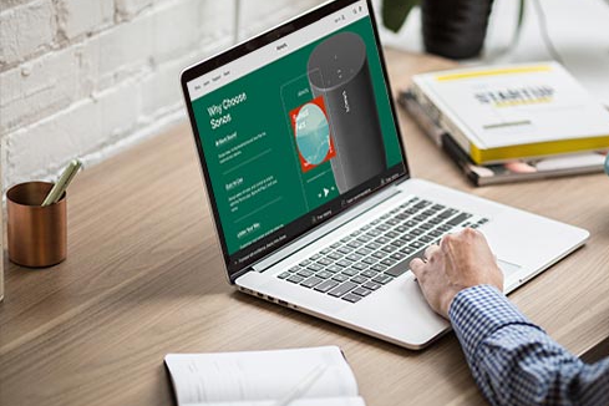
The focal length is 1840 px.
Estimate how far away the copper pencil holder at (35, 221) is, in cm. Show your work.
Endpoints: (36, 181), (36, 268)
Real span: about 9.9 cm
Span in the image = 268 - 181 = 87 px
Distance from the camera = focal length * real span / span in the image = 1840 * 9.9 / 87 = 209.4 cm
